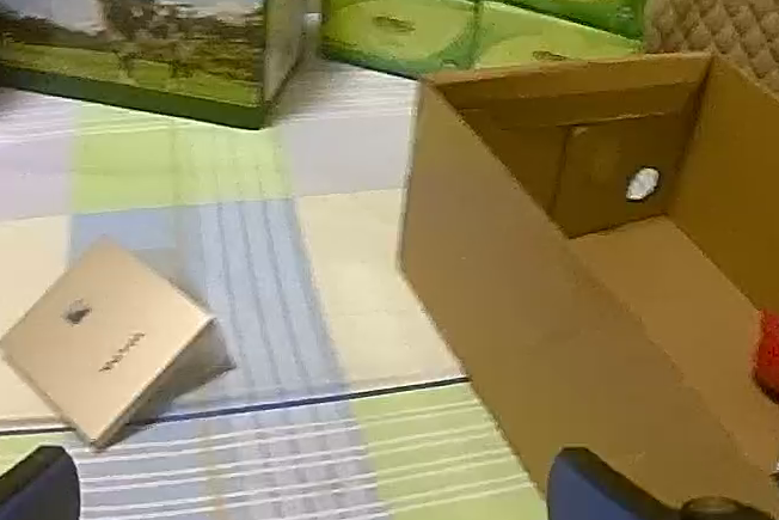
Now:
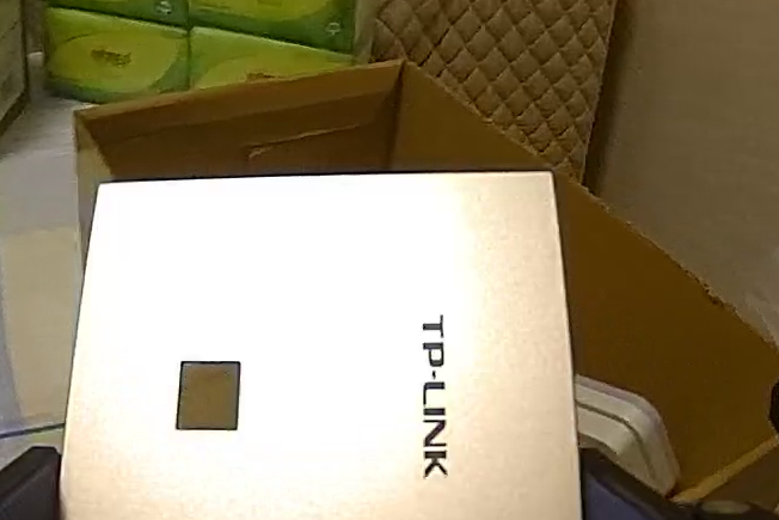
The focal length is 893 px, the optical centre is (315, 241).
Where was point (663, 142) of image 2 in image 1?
out of view
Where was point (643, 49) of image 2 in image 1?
out of view
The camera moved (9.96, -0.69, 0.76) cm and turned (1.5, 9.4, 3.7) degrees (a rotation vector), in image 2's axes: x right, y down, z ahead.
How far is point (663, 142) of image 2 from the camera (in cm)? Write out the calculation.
Same point in image 1: out of view, so can't triangulate
Depth: about 101.2 cm
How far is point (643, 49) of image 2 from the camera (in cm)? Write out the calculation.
Same point in image 1: out of view, so can't triangulate
Depth: about 101.3 cm
